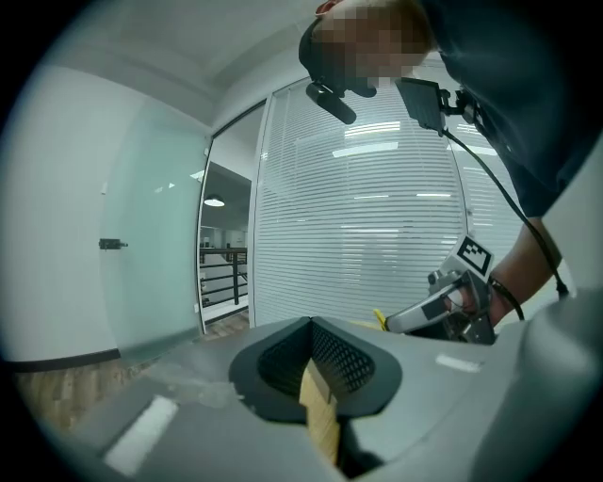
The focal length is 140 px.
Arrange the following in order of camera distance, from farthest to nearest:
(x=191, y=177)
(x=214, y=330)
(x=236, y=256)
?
(x=236, y=256) > (x=214, y=330) > (x=191, y=177)

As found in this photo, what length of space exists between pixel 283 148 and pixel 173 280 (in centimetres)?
149.8

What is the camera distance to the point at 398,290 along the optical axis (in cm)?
55.0

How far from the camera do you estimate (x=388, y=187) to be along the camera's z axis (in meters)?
0.583

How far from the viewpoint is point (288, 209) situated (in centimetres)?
79.4

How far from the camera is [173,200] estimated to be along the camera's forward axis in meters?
1.063

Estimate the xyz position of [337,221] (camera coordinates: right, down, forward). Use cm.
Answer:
(16.6, -9.7, 68.0)

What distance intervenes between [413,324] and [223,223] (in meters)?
2.958

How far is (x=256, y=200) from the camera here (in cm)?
88.1

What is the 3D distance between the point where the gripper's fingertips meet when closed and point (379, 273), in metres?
0.590

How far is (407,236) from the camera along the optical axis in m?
0.545

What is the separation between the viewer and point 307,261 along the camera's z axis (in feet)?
2.399

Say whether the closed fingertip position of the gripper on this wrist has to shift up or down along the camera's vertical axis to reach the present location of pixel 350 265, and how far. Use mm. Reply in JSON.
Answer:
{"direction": "down", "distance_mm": 62}

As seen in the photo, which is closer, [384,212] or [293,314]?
[384,212]

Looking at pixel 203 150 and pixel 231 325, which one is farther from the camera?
pixel 231 325

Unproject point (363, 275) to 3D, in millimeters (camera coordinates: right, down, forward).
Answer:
(274, 157, 619)

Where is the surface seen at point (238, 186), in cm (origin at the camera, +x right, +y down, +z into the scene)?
(-119.2, -100.5, 238.3)

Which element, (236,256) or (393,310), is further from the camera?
(236,256)

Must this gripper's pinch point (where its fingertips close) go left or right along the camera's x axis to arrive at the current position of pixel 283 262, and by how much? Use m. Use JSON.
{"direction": "left", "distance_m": 0.124}

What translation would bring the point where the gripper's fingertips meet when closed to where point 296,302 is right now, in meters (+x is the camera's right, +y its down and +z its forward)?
(-0.049, 0.283, 0.632)

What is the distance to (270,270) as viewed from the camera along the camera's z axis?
2.663 feet

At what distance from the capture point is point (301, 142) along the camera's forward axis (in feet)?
2.587

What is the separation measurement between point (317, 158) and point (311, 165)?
5.0 cm

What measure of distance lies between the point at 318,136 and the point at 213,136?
1524 millimetres

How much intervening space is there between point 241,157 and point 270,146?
64.09 inches

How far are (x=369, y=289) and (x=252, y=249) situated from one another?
69.7 centimetres

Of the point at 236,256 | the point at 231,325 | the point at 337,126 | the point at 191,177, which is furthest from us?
the point at 236,256
